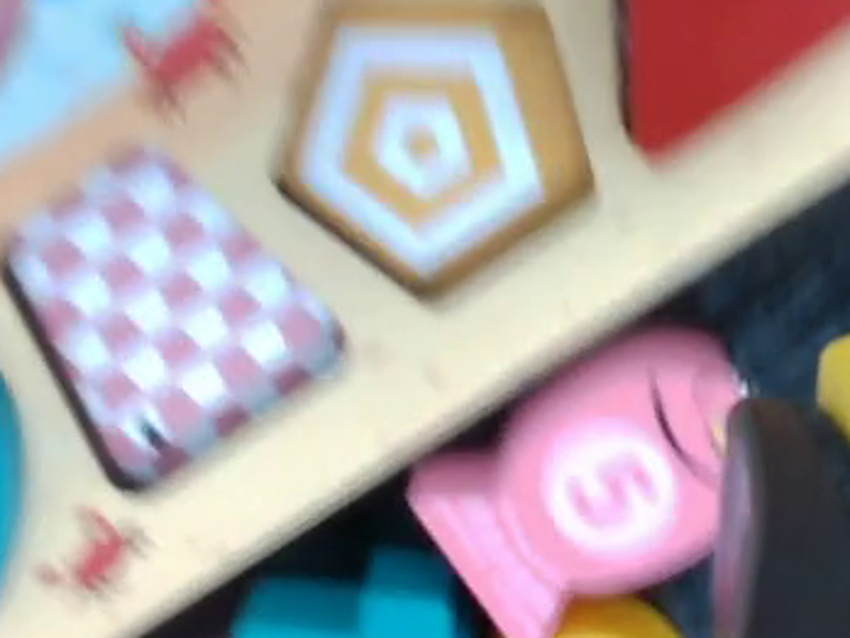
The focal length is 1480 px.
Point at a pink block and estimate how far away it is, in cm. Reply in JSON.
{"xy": [592, 502], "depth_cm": 17.1}
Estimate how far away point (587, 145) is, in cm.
16.9
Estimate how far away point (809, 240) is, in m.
0.174
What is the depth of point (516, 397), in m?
0.177
